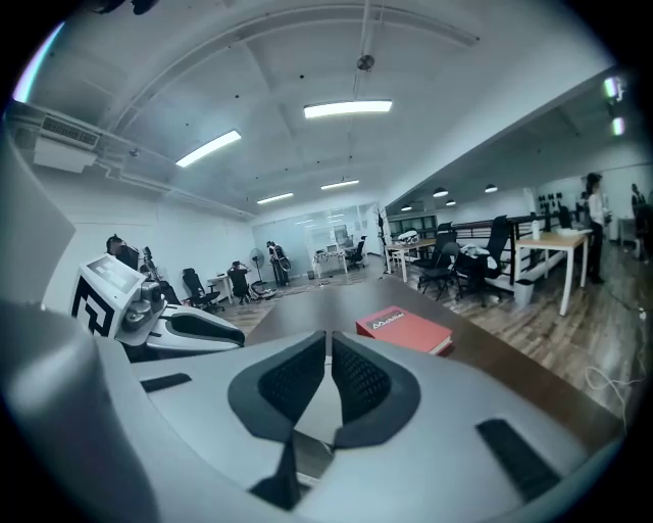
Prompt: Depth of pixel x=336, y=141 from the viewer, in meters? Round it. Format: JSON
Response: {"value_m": 3.3}

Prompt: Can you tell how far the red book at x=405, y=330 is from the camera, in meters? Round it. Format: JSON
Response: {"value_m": 0.4}

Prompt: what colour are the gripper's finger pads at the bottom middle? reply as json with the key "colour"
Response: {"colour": "black"}

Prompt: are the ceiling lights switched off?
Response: no, the ceiling lights are on.

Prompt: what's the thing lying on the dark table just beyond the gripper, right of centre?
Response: a red book

